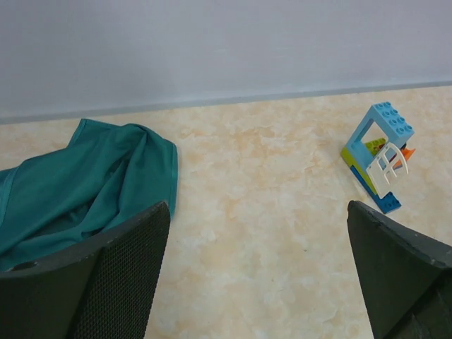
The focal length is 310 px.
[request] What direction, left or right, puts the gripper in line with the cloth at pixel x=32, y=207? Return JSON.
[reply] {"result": "left"}
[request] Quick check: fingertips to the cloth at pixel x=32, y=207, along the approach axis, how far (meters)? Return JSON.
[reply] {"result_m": 0.131}
